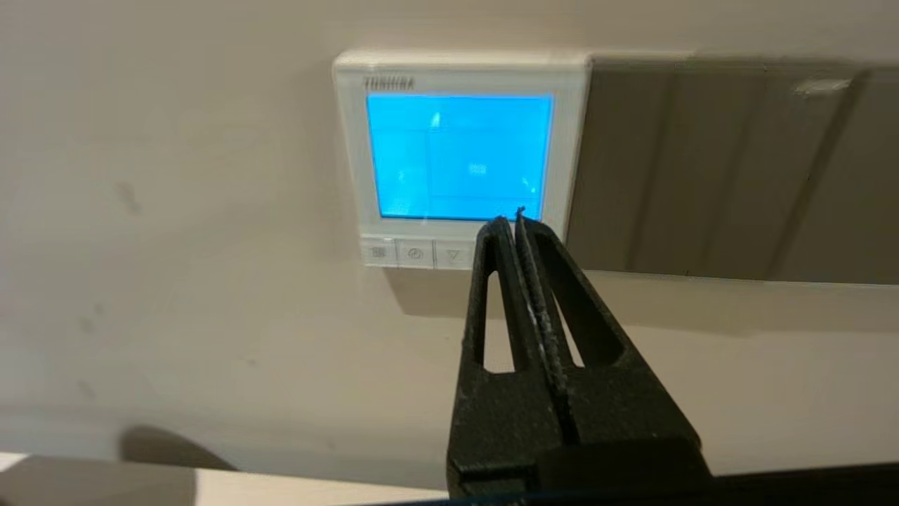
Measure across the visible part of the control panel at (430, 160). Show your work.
Actual span ~ 8.1 cm
Edges: (348, 160), (576, 162)
Span in pixels = sqrt((576 - 348)**2 + (162 - 160)**2) = 228 px
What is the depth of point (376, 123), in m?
0.157
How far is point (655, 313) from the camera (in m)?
0.215
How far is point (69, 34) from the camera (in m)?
0.164
